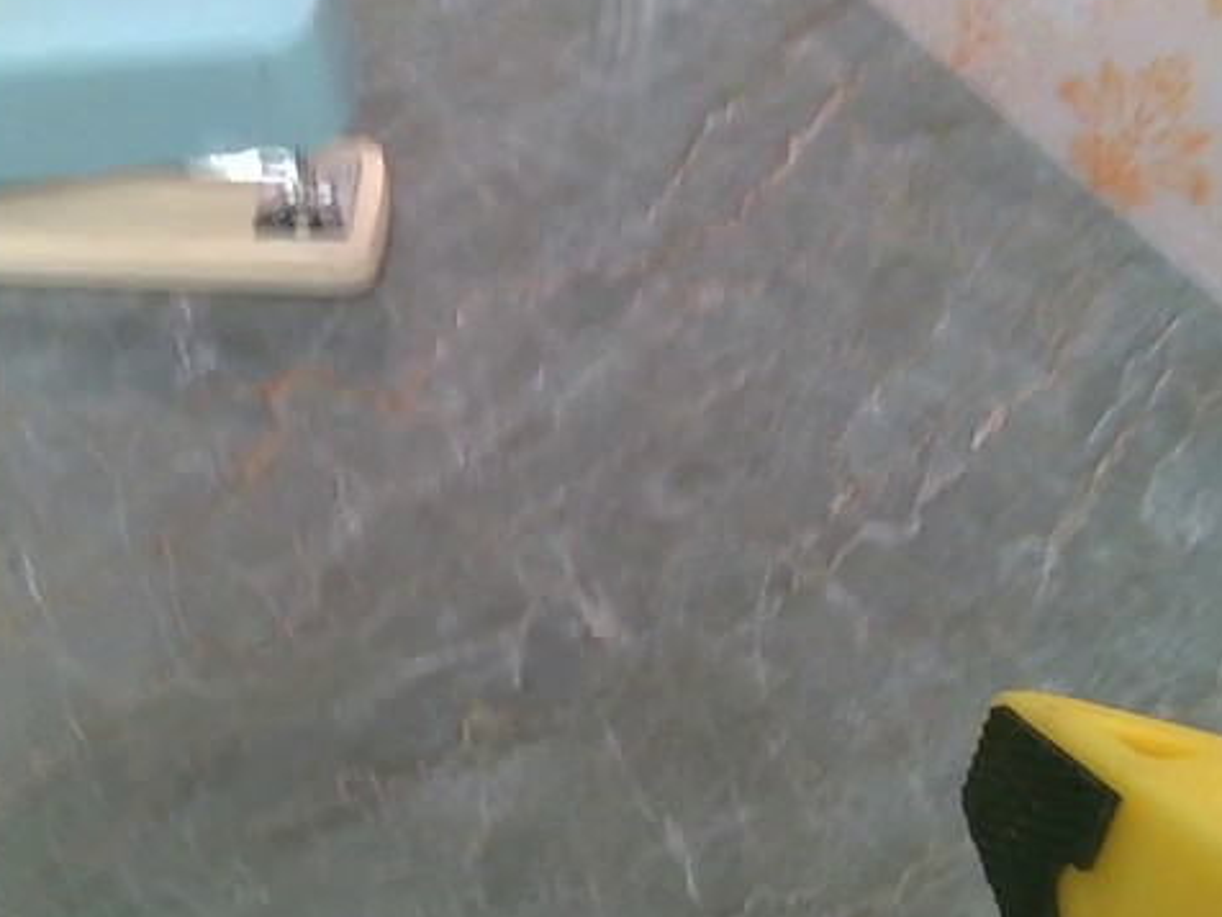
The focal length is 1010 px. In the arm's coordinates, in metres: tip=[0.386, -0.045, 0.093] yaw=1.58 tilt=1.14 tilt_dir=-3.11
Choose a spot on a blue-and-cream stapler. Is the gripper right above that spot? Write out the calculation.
Blue-and-cream stapler: at (50, 114)
Where the gripper would land: (490, 909)
Error right in the image ≈ -0.086 m
Error up in the image ≈ 0.134 m
Image right, in the arm's axes = (cos(yaw), sin(yaw)) = (cos(1.58), sin(1.58)) = (-0.009, 1.000)
Image up, in the arm's axes = (-sin(yaw), cos(yaw)) = (-1.000, -0.009)
Move = error right * image right + error up * image up = -0.086 * (-0.009, 1.000) + 0.134 * (-1.000, -0.009) = (-0.133, -0.087) m
New position = tip + move = (0.386, -0.045) + (-0.133, -0.087) = (0.253, -0.132) m
Length of the move = sqrt((-0.133)^2 + (-0.087)^2) = 0.159 m
Lined up (within 0.02 m)? 0.159 >= 0.02, so no
